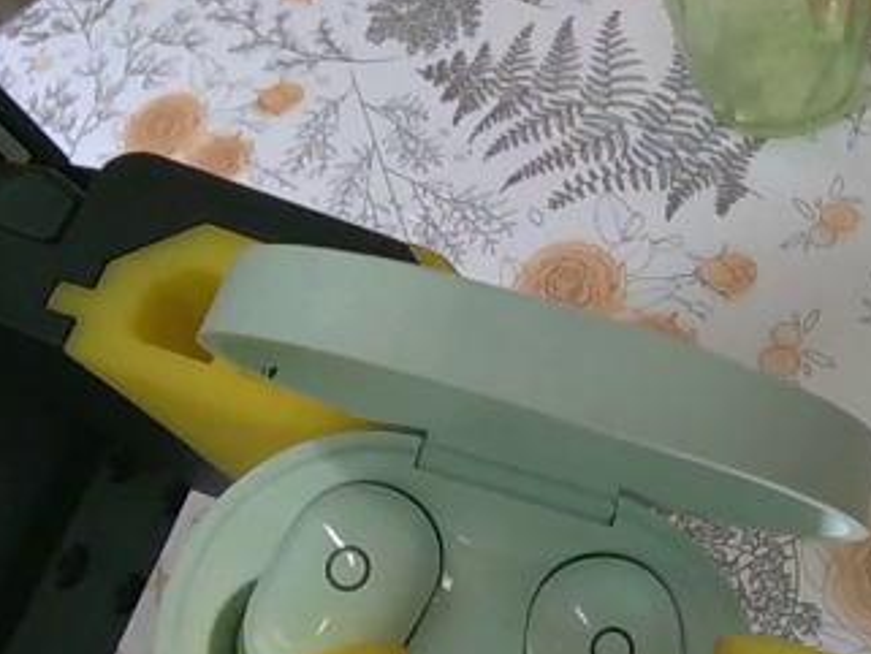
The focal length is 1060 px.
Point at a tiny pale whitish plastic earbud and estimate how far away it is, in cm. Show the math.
Pixel: (356, 571)
Edges: (273, 553), (413, 630)
Apparent size = √((413 - 273)² + (630 - 553)²) = 160 px
Physical size ≈ 1.6 cm
Distance from the camera = focal length × physical size / apparent size = 1060 × 1.6 / 160 = 10.6 cm
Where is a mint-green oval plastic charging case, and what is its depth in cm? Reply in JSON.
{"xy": [560, 424], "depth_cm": 8.1}
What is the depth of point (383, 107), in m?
0.454
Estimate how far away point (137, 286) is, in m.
0.114
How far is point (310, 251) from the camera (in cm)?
8.7
